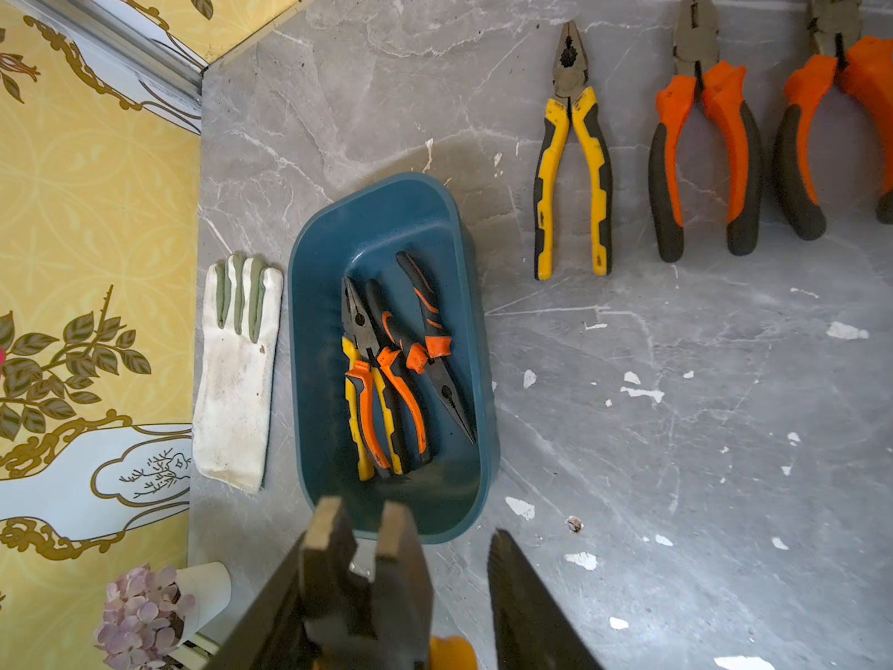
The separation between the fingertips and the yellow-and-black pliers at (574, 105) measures 29.3 centimetres.
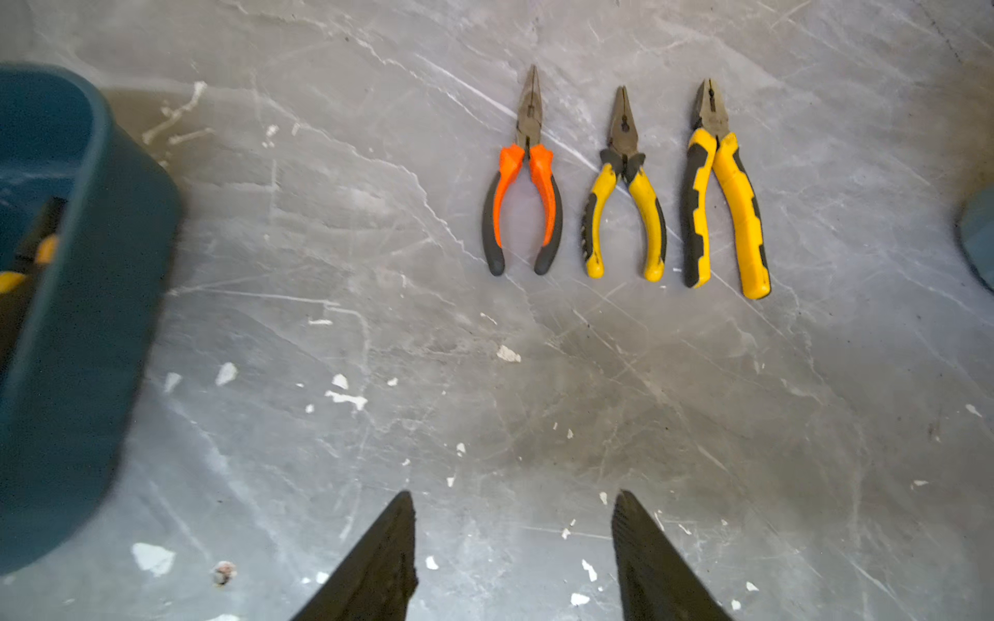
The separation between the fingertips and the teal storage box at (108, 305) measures 22.3 centimetres.
